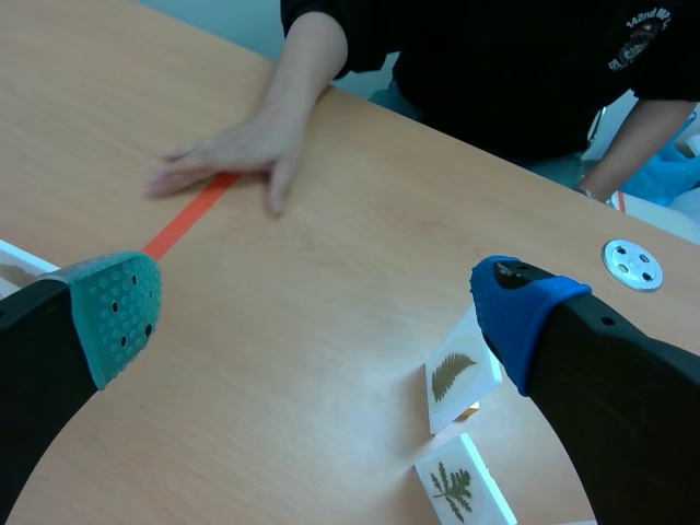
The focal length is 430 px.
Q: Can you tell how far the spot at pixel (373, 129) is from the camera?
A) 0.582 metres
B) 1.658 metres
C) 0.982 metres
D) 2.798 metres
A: A
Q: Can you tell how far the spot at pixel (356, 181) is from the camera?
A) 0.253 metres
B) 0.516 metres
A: B
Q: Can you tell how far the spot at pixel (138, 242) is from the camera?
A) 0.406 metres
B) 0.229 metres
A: A
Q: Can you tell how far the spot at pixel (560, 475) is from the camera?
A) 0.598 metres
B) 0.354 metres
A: B
